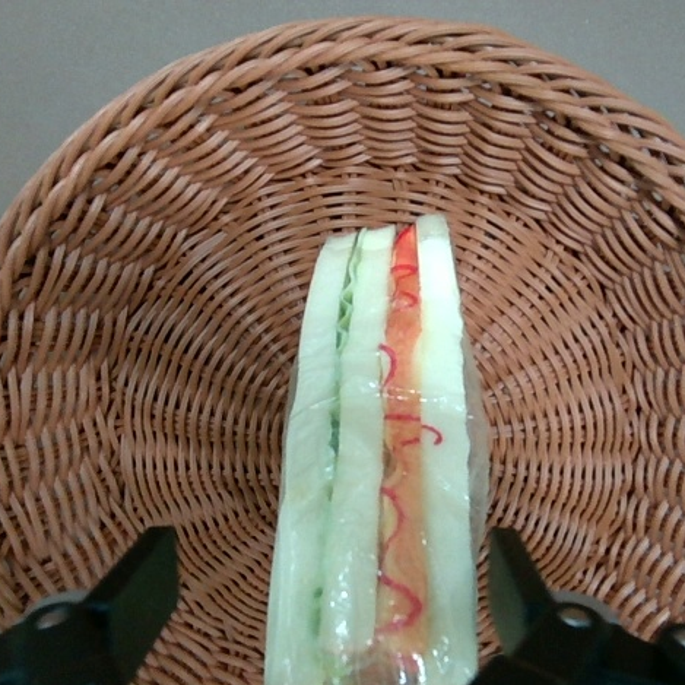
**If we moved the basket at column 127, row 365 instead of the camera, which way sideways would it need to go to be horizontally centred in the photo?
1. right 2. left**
1

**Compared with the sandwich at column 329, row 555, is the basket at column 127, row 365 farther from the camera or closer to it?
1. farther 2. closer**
1

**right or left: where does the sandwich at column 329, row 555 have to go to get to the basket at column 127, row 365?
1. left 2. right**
1

